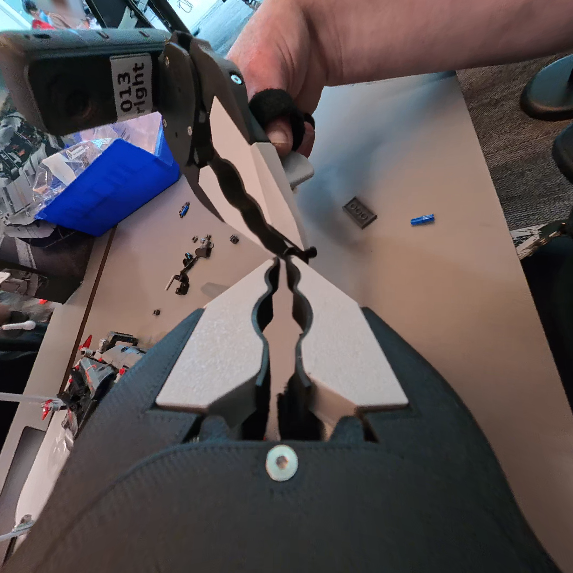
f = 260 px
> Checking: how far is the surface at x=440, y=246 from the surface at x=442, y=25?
15.3 centimetres
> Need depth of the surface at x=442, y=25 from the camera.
17.8 centimetres
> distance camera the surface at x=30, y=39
12.1 centimetres
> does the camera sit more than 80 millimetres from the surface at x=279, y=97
Yes
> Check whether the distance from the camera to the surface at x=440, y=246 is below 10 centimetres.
No
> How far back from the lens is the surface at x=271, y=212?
14.6 centimetres
